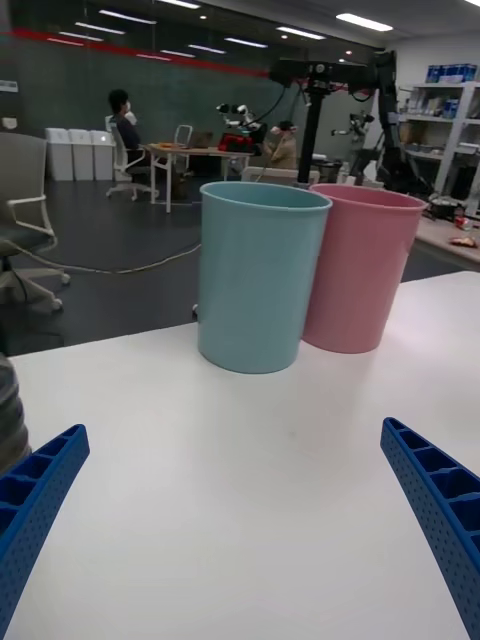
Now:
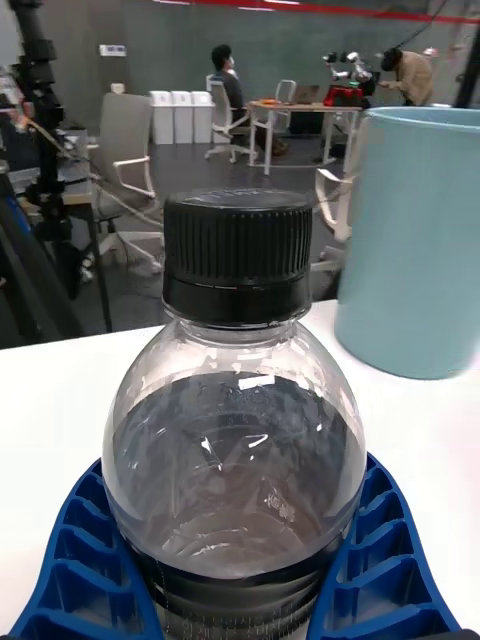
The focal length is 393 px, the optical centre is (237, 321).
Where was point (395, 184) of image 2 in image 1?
[216, 237]
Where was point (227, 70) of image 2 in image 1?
[124, 114]
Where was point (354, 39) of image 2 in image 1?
[243, 93]
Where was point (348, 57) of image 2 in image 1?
[238, 109]
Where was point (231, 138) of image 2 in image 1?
[131, 177]
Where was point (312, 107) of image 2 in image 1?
[208, 151]
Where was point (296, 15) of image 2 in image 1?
[191, 68]
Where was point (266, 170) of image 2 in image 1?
[168, 208]
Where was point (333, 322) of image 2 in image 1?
[196, 338]
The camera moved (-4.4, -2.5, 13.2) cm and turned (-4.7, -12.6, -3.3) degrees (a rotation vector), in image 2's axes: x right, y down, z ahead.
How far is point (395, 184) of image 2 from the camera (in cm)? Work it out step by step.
Match in image 1: (216, 237)
Lens distortion: small
Without the rotation = (216, 237) rotated by (4.7, 12.6, 3.3) degrees = (310, 202)
Parallax in x = 310 - 395 = -85 px
Pixels from centre = 310 - 237 = 73 px
Depth = (focal length × move right - pixels from centre × move ahead) / parallax = (393 × (-4.4) - 73 × 13.2) / (-85) = (-1729.2 - 963.6) / (-85) = -2692.8 / (-85) = 31.7 cm
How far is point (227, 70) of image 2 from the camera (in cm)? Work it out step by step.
Match in image 1: (124, 114)
Lens distortion: small
Without the rotation = (124, 114) rotated by (4.7, 12.6, 3.3) degrees = (223, 75)
Parallax in y = 75 - 70 = 5 px, too small to triangulate
Depth by eye ≈ 463.5 cm
